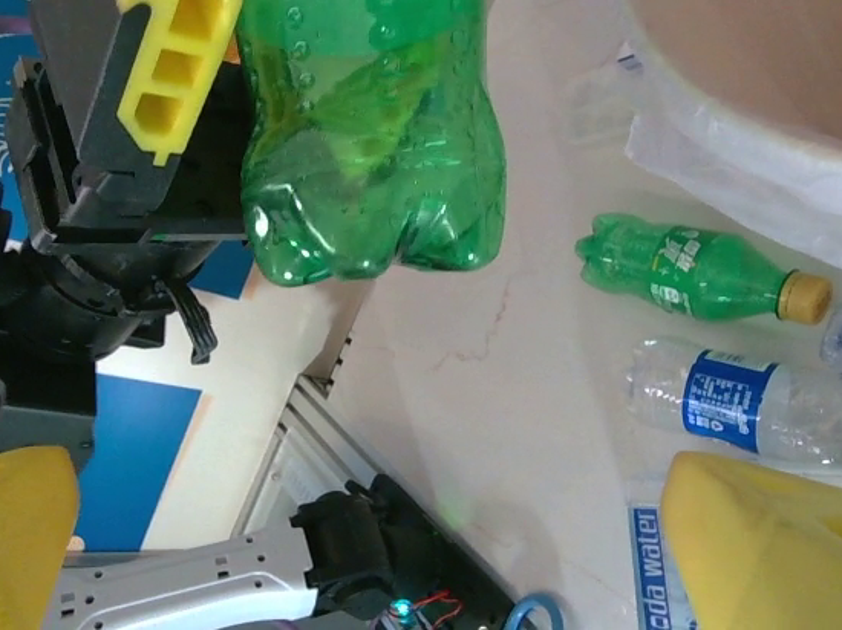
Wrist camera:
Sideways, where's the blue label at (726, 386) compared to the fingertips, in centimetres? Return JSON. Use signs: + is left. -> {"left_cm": -21.5}
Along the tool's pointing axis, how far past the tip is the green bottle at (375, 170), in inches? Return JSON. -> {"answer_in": 1.8}
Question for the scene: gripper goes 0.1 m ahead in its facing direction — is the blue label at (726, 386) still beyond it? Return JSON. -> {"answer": true}
